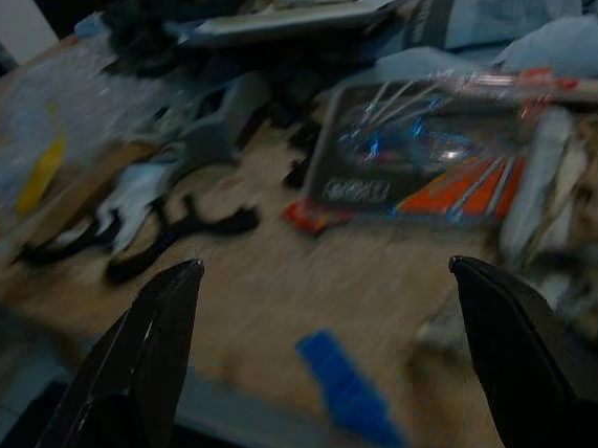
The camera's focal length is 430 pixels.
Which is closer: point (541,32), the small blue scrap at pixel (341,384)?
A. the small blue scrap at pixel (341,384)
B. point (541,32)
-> A.
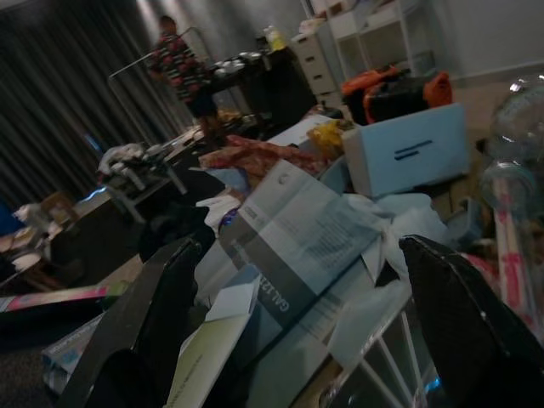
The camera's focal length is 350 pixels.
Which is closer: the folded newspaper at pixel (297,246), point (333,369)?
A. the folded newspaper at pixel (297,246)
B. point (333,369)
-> B.
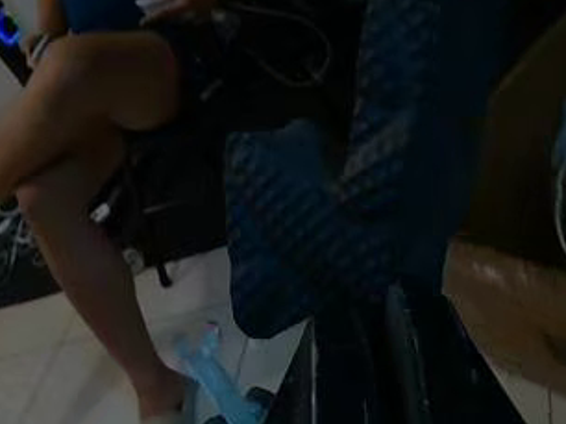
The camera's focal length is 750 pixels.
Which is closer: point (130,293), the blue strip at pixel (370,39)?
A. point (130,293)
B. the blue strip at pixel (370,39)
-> B.
